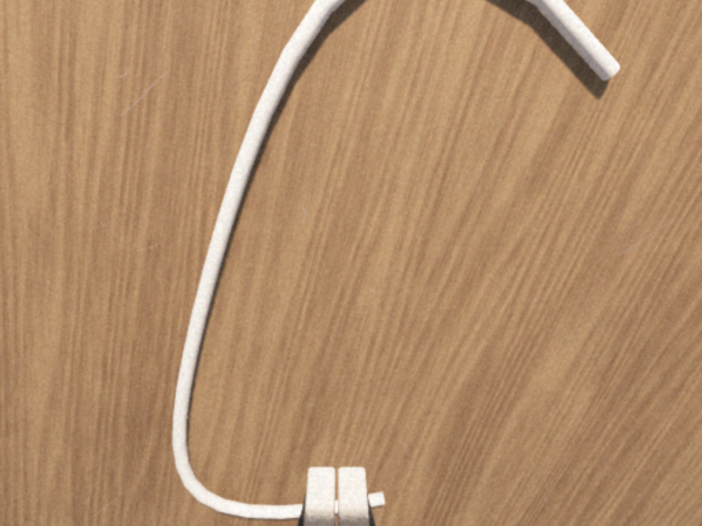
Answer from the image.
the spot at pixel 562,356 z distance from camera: 19 centimetres
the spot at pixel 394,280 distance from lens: 17 centimetres
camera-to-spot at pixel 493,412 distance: 20 centimetres
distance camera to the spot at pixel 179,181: 15 centimetres
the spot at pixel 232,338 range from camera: 18 centimetres
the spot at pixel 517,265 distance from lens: 17 centimetres
